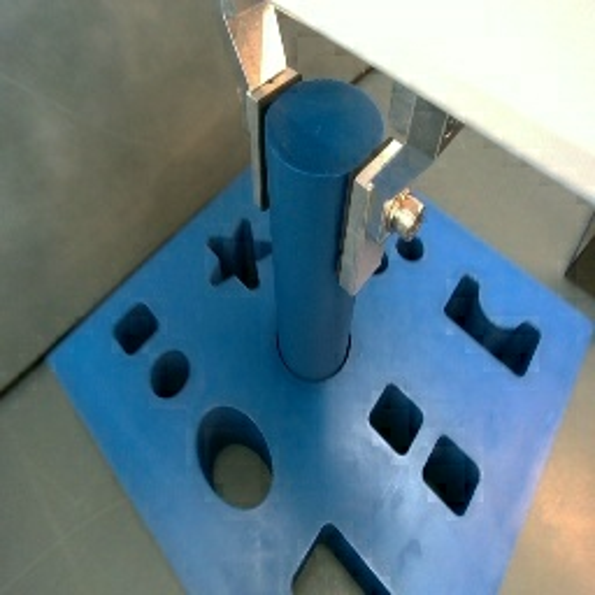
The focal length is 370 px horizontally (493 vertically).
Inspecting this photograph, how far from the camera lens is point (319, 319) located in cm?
16.4

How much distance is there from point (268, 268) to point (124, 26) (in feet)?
0.654

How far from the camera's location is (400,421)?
0.214 metres

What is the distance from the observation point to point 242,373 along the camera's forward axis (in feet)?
0.668

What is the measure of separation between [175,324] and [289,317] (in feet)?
0.273

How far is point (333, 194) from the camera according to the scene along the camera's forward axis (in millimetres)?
119

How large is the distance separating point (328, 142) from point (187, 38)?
0.261 metres

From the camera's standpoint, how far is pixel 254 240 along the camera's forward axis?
0.245m

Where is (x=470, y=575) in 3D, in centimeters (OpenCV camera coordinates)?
(8.1, 9.2, 16.1)

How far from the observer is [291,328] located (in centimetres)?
17.4

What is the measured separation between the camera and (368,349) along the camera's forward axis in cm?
20.9

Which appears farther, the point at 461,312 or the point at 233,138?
the point at 233,138

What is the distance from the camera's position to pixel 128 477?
0.179 m

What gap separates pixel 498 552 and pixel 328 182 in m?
0.150

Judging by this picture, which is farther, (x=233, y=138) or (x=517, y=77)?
(x=233, y=138)

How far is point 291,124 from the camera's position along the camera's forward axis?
4.96 inches

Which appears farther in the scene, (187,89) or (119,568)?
(187,89)

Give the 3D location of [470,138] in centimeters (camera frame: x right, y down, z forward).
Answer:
(18.4, -12.4, 36.8)

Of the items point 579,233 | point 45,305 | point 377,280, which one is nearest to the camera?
point 377,280

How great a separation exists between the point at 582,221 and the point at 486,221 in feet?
0.278

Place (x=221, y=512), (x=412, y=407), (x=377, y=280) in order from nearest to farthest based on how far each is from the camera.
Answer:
(x=221, y=512) → (x=412, y=407) → (x=377, y=280)

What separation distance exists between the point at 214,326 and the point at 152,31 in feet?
0.697

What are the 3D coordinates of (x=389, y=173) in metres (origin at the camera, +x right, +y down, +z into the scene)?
(0.031, -0.030, 0.113)
